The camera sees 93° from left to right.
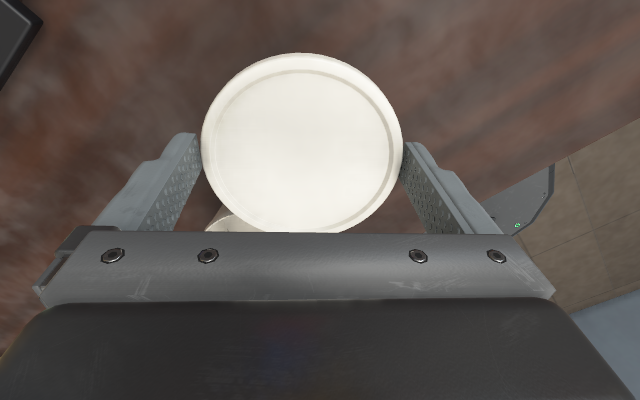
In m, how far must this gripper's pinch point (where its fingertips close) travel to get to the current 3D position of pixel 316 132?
0.017

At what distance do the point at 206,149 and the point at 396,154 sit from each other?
3.78 inches

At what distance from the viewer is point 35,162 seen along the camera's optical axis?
0.807ft

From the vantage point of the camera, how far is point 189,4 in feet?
0.610

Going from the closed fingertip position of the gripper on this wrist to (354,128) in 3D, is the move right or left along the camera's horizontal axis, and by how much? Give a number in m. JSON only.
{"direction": "right", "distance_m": 0.026}

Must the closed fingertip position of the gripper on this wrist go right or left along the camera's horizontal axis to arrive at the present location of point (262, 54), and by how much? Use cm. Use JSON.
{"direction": "left", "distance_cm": 3.0}

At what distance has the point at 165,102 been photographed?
0.220 metres

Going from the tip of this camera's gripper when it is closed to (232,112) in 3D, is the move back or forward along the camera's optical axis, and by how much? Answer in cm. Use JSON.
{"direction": "back", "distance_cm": 1.9}

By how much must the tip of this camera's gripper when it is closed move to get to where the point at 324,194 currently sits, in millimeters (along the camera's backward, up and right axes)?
(-9, -21, 12)

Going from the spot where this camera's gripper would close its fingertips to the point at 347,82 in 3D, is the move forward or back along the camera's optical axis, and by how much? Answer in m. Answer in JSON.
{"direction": "back", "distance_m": 0.027}

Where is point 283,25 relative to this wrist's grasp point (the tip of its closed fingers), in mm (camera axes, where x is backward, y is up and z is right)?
(-32, 87, -14)

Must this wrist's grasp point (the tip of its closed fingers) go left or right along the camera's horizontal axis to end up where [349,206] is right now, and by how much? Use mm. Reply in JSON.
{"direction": "right", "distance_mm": 26}

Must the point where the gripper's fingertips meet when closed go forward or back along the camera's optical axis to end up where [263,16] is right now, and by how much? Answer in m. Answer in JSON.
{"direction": "forward", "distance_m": 0.029}

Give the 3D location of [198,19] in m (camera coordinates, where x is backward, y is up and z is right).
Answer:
(-0.191, 0.114, -0.076)

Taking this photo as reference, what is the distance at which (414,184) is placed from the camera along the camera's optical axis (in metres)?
0.146

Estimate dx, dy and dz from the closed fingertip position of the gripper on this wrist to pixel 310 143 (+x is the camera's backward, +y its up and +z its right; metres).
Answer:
(0.009, 0.004, 0.004)

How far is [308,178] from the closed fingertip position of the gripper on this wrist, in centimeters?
1.3

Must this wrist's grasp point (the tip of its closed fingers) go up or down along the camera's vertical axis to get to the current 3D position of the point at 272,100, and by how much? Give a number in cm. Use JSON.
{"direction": "up", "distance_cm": 2.2}

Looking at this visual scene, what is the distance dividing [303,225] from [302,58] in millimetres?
94
